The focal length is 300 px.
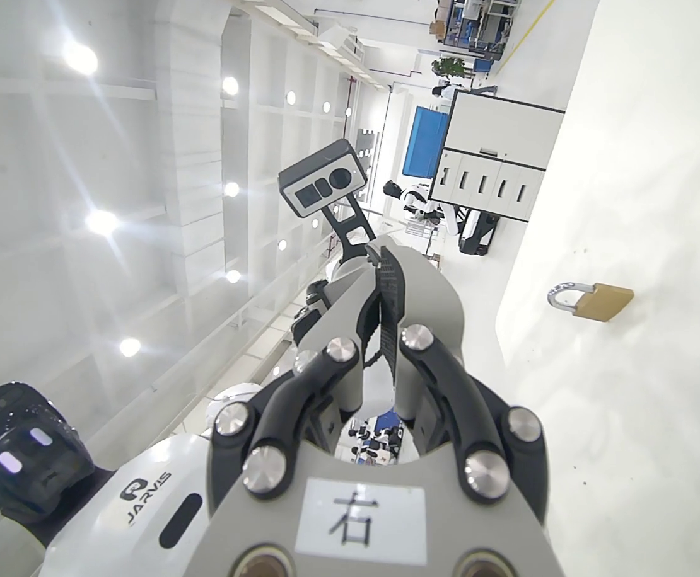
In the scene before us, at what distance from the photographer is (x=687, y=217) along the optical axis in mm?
188

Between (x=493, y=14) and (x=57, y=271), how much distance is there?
654.0 centimetres

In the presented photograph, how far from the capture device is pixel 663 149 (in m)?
0.218

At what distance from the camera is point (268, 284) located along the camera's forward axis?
5.670 m

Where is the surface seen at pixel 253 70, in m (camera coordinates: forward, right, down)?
(3.873, -1.314, -3.000)

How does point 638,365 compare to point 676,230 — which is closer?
point 676,230

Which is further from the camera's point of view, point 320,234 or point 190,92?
point 320,234

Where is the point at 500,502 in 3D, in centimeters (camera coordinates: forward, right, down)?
(5.5, 2.8, 4.0)

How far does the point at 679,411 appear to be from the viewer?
0.575ft

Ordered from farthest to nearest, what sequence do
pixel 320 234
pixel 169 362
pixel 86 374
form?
1. pixel 320 234
2. pixel 169 362
3. pixel 86 374

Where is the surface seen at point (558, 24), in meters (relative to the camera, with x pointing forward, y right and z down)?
(2.343, 1.931, -2.444)

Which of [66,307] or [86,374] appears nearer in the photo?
[66,307]

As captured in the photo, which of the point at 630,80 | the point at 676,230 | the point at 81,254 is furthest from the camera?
the point at 81,254

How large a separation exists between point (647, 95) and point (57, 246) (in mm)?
3763

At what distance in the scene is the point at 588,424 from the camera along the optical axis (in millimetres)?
272

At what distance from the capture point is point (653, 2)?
235mm

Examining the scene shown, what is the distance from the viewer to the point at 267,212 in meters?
5.018

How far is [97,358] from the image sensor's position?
3.269 metres

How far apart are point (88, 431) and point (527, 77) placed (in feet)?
20.993

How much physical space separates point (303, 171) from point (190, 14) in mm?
3960

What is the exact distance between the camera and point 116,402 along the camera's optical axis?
11.862 feet

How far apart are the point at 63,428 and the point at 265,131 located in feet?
15.418

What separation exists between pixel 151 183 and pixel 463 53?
520.9cm
